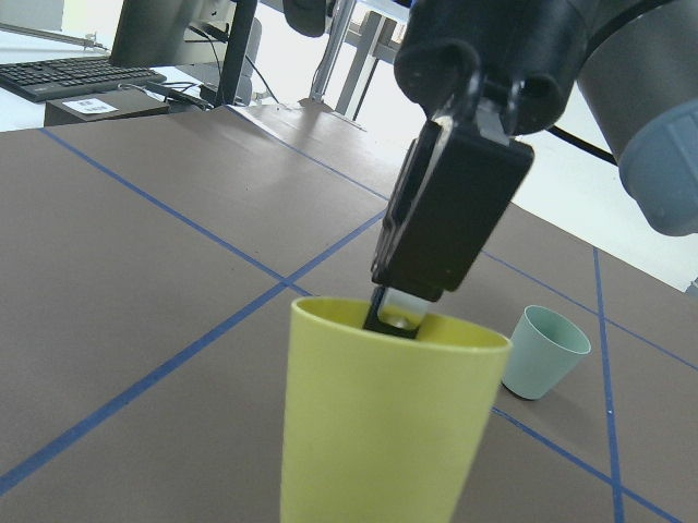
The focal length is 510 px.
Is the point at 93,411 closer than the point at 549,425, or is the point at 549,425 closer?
the point at 93,411

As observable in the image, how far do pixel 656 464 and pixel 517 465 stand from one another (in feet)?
0.672

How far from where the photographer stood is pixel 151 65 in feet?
2.957

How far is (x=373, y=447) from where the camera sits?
15.3 centimetres

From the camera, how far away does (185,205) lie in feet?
2.100

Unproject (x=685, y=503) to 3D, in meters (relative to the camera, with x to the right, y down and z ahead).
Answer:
(0.348, 0.249, 0.519)

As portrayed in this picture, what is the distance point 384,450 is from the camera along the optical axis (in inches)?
6.01

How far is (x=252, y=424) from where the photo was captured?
39.8 centimetres

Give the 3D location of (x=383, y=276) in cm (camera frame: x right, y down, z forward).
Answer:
(1.2, 0.4, 17.1)

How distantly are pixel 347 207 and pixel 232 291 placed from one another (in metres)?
0.344

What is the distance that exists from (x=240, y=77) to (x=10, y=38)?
0.525 metres

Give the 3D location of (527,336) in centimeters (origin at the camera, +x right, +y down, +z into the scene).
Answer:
(19.0, 7.8, 54.0)

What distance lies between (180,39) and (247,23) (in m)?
0.134

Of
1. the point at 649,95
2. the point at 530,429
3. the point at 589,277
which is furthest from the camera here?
the point at 589,277

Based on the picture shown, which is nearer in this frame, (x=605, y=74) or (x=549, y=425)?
(x=605, y=74)

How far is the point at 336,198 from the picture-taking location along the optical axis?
84.4cm

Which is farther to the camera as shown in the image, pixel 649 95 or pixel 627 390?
pixel 627 390

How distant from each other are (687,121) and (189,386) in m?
0.369

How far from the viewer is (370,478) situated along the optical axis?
15.5 cm

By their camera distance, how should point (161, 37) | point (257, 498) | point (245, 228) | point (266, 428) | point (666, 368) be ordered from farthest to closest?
point (161, 37) > point (666, 368) > point (245, 228) > point (266, 428) > point (257, 498)

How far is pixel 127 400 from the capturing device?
37.4 centimetres

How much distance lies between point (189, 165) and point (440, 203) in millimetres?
655

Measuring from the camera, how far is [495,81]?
0.164 meters
